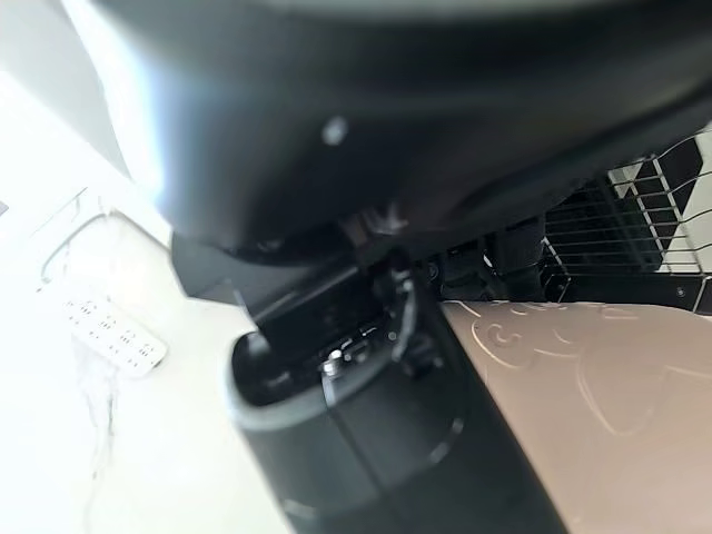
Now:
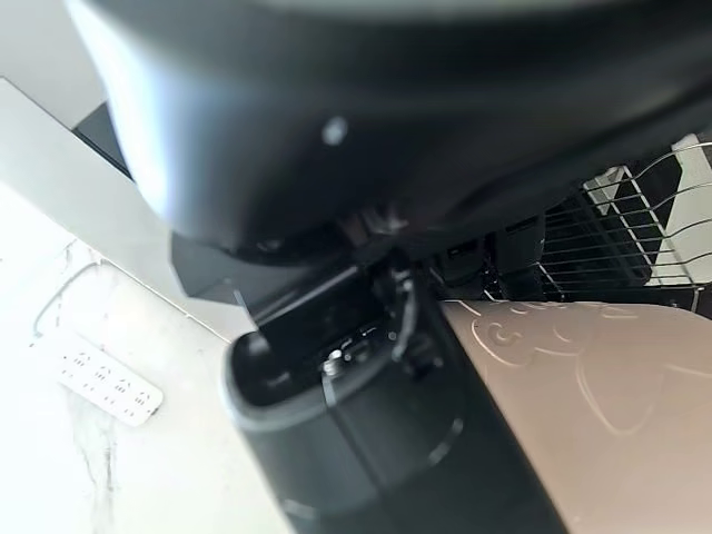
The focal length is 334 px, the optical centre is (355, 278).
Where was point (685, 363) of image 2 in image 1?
moved
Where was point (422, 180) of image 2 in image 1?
on the gripper
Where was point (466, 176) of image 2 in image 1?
on the gripper
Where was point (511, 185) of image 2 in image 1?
on the gripper
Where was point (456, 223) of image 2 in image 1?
on the gripper
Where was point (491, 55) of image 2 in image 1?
on the gripper
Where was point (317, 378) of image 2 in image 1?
on the gripper
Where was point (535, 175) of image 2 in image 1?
on the gripper
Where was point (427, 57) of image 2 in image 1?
on the gripper
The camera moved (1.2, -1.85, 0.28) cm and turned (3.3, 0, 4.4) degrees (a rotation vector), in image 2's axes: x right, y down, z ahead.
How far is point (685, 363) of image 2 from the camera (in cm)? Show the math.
In image 1: it moved, so can't triangulate
Estimated depth ≈ 7.2 cm
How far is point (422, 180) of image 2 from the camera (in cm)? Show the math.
In image 1: it moves with the camera, so can't triangulate
Estimated depth ≈ 6.1 cm
